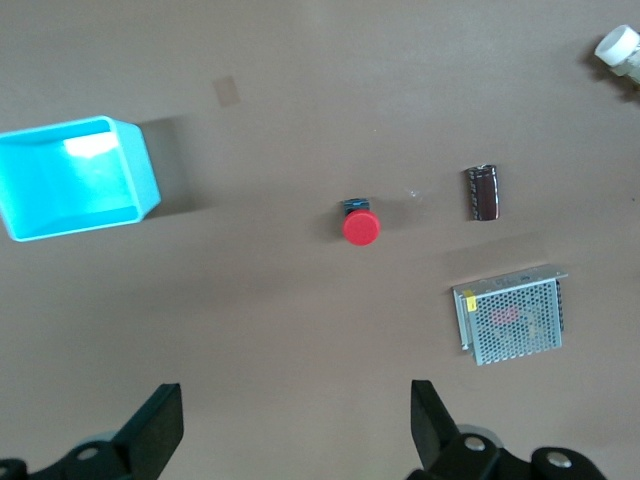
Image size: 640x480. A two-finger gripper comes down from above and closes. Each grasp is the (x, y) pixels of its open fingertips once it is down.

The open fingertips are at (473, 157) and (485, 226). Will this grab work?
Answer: Yes

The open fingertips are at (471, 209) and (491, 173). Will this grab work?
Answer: No

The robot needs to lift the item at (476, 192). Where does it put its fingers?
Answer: [[461, 195], [501, 188]]

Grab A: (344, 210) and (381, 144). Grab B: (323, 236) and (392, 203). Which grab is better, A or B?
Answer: B

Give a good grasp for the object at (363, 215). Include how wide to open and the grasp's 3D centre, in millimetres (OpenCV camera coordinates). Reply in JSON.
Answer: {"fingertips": [[333, 230], [383, 211]], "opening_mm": 59, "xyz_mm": [39, -26, 432]}

